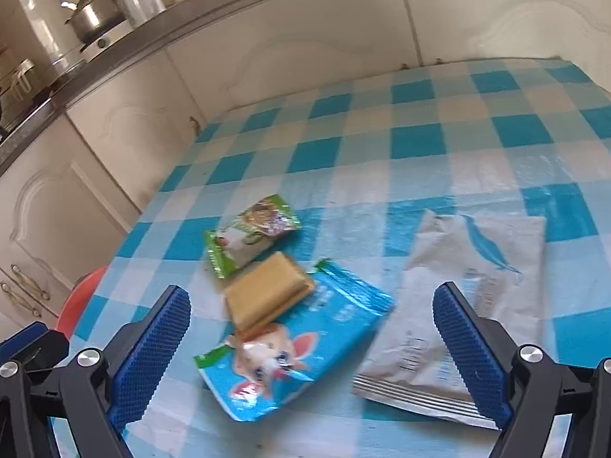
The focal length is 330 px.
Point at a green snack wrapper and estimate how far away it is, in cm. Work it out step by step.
Pixel: (254, 229)
Edge pixels: (209, 258), (293, 210)
Apparent size = sqrt((293 - 209)^2 + (258 - 210)^2) = 97 px
True size ≈ 8.4 cm
Depth = focal length * true size / apparent size = 330 * 8.4 / 97 = 28.6 cm
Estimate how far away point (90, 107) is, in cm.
62.6
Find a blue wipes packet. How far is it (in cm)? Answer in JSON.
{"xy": [254, 378], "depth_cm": 17.0}
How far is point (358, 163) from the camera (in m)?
0.319
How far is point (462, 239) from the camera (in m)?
0.190
